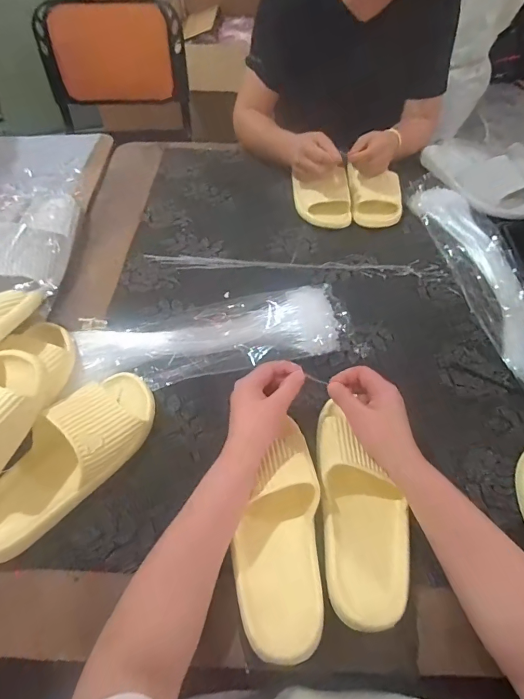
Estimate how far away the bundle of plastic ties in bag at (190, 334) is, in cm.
60.5
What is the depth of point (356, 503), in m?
0.422
